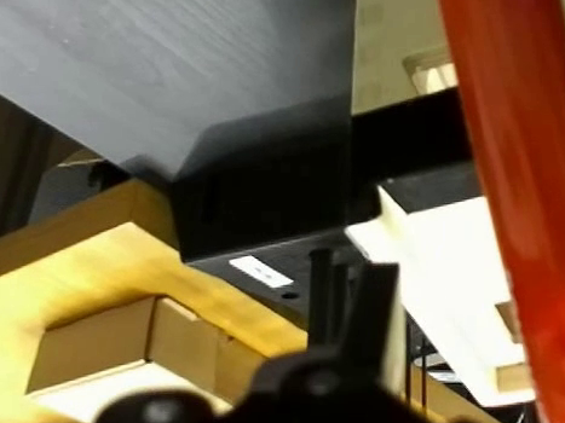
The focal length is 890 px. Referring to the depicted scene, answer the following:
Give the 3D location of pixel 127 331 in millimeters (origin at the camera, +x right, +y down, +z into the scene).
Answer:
(-83, 67, 526)

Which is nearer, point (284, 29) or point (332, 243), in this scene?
point (284, 29)

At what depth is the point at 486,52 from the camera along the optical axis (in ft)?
0.442

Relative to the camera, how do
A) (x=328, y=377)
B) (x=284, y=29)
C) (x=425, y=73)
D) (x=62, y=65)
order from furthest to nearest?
(x=62, y=65)
(x=284, y=29)
(x=425, y=73)
(x=328, y=377)

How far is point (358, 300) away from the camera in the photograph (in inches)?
5.54

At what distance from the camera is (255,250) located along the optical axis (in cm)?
44.8

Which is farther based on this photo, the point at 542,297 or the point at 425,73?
the point at 425,73

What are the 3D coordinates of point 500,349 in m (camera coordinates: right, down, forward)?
(0.085, 0.055, 0.340)

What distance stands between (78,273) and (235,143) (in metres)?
0.123

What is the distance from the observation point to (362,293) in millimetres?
143

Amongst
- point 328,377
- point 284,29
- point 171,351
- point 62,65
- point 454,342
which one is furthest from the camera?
point 171,351

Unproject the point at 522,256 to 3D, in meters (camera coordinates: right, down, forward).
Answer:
(0.037, 0.007, 0.136)

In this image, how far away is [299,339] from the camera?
572 mm

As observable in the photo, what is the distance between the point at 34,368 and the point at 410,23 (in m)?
0.358

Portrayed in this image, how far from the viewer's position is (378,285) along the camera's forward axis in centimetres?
14.4

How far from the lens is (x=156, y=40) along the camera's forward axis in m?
0.409

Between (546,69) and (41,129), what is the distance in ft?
2.974

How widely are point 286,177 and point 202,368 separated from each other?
0.145 m

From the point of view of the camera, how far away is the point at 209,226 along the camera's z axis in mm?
464

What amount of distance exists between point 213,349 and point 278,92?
19.0 centimetres

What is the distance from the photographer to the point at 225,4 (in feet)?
1.272

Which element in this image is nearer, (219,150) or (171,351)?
(219,150)

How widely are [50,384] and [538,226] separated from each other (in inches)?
17.77
